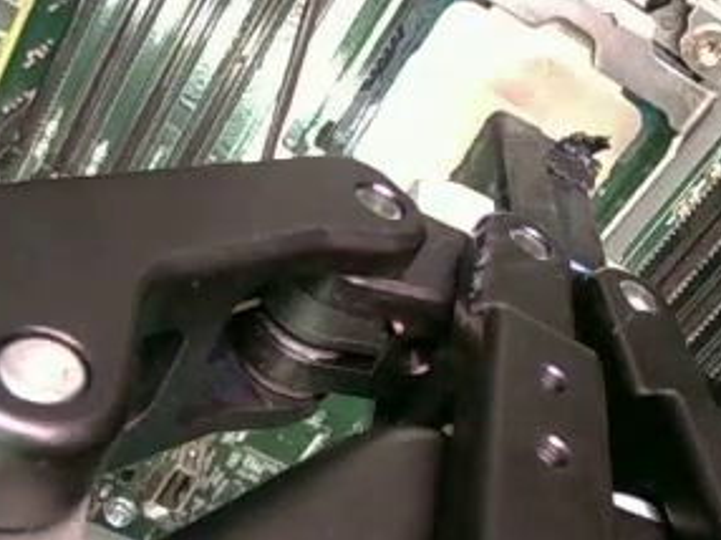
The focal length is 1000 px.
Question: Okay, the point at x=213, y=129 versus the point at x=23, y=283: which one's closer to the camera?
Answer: point at x=23, y=283

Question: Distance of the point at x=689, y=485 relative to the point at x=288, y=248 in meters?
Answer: 0.044

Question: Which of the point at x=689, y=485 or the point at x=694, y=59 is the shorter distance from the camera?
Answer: point at x=689, y=485

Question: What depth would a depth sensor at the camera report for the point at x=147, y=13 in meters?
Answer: 0.182

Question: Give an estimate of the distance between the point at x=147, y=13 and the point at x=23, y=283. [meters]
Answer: 0.117

